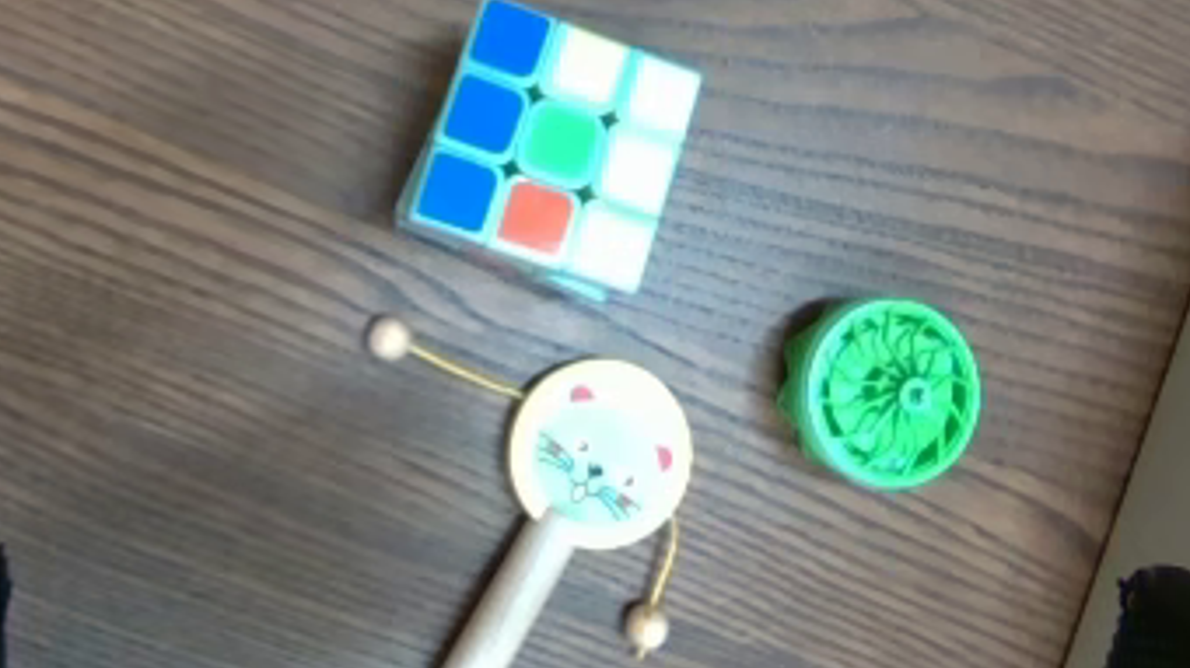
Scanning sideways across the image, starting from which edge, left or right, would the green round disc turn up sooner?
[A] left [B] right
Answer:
B
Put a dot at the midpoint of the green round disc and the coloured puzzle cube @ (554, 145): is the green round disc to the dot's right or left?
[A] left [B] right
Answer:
B
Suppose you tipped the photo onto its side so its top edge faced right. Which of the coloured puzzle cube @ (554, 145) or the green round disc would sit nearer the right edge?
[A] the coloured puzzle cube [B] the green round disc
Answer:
A
